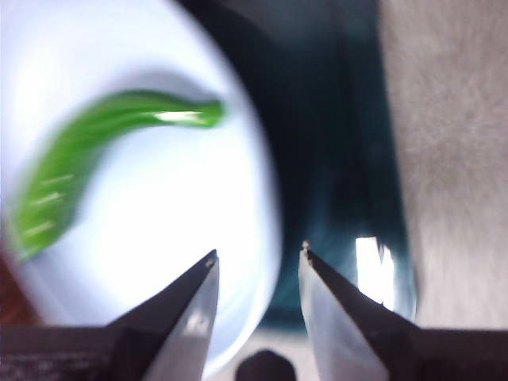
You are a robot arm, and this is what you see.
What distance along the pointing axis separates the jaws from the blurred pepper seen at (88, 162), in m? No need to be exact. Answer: About 0.07 metres, forward only.
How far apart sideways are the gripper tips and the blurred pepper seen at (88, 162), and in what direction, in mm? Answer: 88 millimetres left.
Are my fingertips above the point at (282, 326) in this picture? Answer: Yes.
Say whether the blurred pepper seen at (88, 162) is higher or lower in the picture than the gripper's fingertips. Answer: In the picture, the blurred pepper seen at (88, 162) appears higher than the gripper's fingertips.
